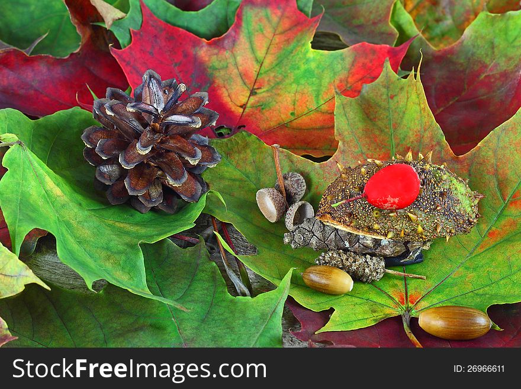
The span of the large brown pine cone near (151,144) from edge to edge is 52 millimeters.
Width-wise, the acorn cap near (270,203) comes in at 14 millimeters.
Taking its longest dimension, the hedgehog craft figure measures about 74 millimeters.
